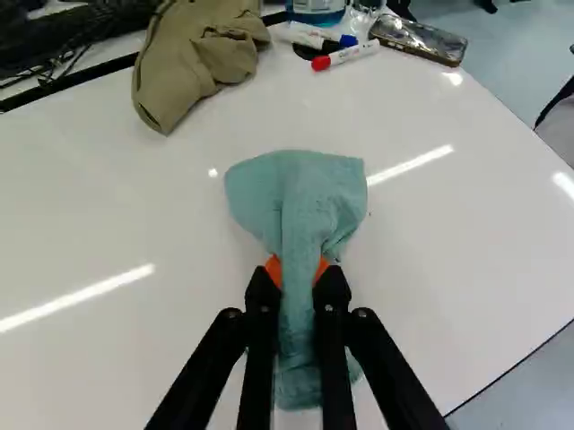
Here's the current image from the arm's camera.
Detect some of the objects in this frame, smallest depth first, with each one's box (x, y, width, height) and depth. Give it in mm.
khaki cloth: [132, 0, 138, 134], 305 mm
red whiteboard marker: [311, 39, 69, 33], 335 mm
smartphone: [369, 14, 99, 53], 366 mm

